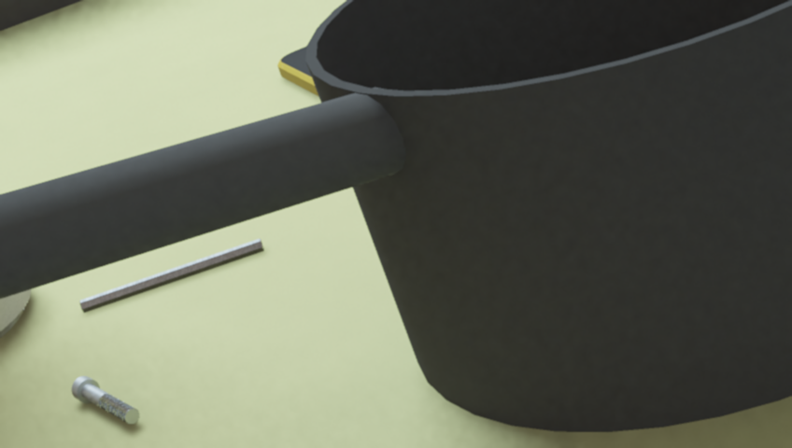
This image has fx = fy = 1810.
More than 80 cm between the camera and the bolt at <103, 399>? -> No
From where this photo was taken, how far away is the spot at <276, 106>? [cm] -> 78.0 cm
How far off is the spot at <373, 162> from whoever took this picture? [cm] -> 43.5 cm
The spot at <186, 246> vs the spot at <698, 254>: is the first one farther from the camera? -> Yes
What is the depth value of the spot at <778, 157>? [cm] -> 41.6 cm
Give me the depth of the spot at <740, 92>. [cm] -> 40.8 cm
From the camera, how far is the spot at <752, 287>? [cm] -> 42.6 cm
distance the spot at <752, 287> and the bolt at <103, 399>
[cm] -> 21.2 cm
